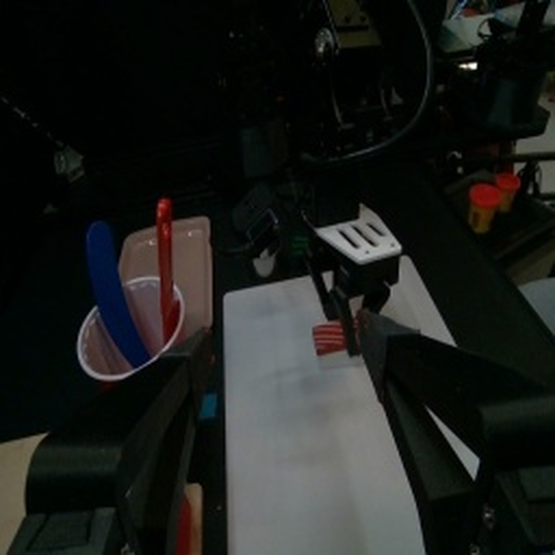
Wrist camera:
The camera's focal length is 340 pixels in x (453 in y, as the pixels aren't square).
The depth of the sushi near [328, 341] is 37.8 cm.
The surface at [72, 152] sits 73.0 cm from the camera.
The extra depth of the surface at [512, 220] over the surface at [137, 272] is 14.9 cm.
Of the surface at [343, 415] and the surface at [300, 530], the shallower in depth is the surface at [300, 530].
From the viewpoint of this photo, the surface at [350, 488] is 31.1 cm away.
